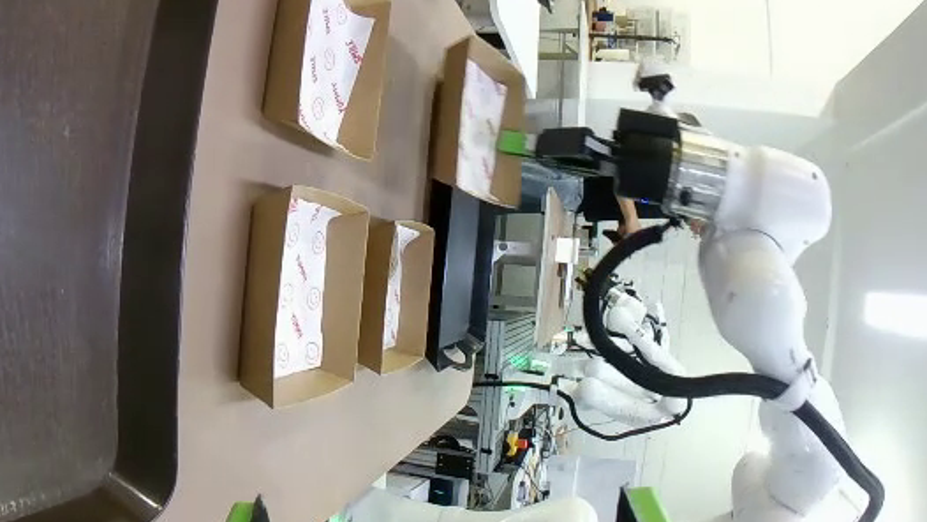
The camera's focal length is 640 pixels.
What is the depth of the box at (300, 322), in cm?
47.2
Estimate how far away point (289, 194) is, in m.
0.39
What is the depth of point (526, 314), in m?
2.83
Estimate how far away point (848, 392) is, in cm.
318.9
